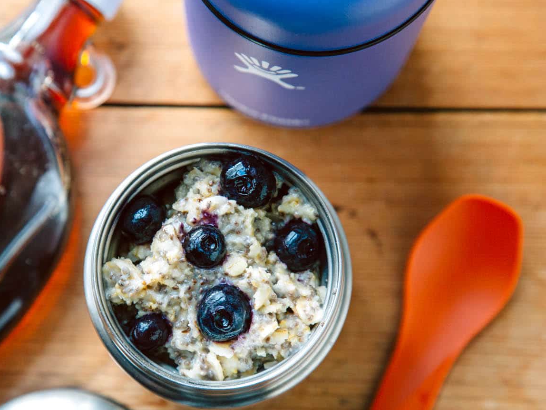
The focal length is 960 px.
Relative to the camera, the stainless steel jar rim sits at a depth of 27.8 centimetres.
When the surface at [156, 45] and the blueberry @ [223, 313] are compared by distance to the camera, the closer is the blueberry @ [223, 313].
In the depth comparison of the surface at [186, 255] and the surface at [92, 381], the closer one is the surface at [186, 255].
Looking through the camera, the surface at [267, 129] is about 36.2 centimetres away.
